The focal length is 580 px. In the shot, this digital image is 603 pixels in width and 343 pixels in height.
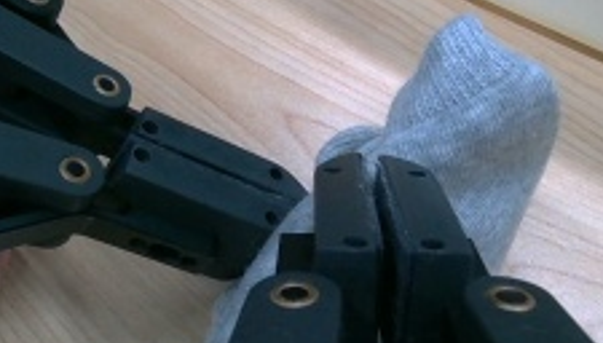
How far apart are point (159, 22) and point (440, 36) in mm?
137

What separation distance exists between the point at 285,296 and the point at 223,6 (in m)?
0.16

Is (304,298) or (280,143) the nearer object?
(304,298)

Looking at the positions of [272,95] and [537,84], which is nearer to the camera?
[537,84]

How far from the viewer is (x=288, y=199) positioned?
113mm

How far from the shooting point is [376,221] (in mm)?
78

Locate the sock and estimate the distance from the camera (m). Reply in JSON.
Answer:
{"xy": [478, 116], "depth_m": 0.089}

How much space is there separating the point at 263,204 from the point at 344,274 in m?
0.05

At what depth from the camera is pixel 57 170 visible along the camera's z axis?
98 mm

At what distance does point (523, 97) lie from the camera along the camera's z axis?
0.290 ft

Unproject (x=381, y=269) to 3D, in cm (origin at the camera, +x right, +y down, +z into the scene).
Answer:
(1.0, 1.2, 7.3)

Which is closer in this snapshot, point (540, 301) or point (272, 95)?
point (540, 301)

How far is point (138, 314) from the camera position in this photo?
0.14 m

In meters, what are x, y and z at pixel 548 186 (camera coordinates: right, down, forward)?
(0.066, 0.004, 0.152)

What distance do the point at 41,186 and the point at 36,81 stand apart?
23 mm

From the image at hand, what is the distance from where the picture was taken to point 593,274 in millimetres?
136

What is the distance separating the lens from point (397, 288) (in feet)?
0.23

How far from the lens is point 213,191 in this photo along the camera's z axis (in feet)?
0.37
